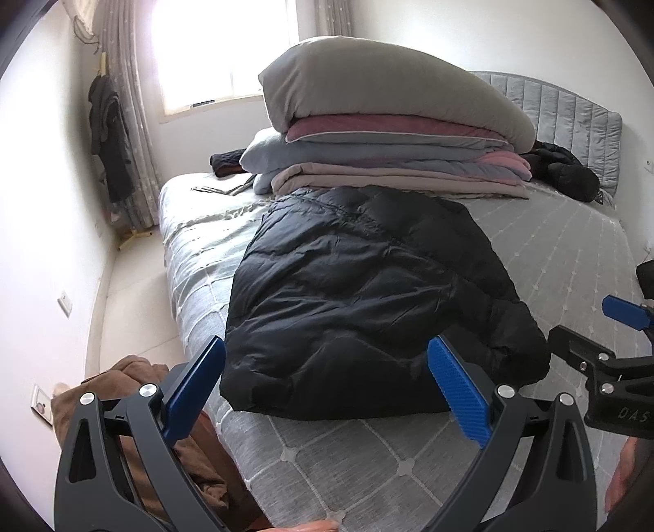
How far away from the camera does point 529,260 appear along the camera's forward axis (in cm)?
39.8

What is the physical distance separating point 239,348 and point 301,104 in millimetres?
550

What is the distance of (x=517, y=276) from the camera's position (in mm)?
362

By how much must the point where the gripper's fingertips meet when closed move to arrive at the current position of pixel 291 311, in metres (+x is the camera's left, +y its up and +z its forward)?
(0.028, 0.002, 0.072)

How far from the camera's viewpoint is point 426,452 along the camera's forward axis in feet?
0.548

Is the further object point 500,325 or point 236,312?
point 236,312

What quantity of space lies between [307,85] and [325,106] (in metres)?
0.074

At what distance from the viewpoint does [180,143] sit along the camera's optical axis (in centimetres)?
146.8

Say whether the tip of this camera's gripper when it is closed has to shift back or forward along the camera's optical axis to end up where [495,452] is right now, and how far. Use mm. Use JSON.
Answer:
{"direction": "back", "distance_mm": 87}

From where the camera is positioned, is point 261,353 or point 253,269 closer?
point 261,353

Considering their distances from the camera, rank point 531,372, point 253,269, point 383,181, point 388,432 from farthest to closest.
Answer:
point 383,181, point 253,269, point 388,432, point 531,372

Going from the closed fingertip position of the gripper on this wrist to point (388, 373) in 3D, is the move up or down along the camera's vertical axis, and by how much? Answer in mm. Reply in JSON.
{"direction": "down", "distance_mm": 36}

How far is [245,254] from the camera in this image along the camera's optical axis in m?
0.298

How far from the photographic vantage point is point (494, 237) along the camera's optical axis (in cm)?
47.5

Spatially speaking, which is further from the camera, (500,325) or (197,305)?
(197,305)

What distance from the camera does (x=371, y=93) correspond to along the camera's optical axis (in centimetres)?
50.4

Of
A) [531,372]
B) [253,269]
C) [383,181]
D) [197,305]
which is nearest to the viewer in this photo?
[531,372]

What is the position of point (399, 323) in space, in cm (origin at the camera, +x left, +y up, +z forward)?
(-5.4, -3.9, 18.1)

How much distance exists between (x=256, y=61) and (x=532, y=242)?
7.348 feet

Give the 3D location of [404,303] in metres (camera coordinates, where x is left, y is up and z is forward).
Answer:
(-0.060, -0.026, 0.190)

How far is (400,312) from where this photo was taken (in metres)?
0.186

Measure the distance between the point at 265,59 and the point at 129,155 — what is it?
4.401 ft

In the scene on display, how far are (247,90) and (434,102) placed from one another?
1750mm

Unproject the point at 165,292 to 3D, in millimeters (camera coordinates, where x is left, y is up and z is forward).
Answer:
(795, -110, 1073)

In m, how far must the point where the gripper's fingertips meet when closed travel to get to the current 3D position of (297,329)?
0.062

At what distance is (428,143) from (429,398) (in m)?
0.687

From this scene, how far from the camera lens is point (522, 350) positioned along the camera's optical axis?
150 mm
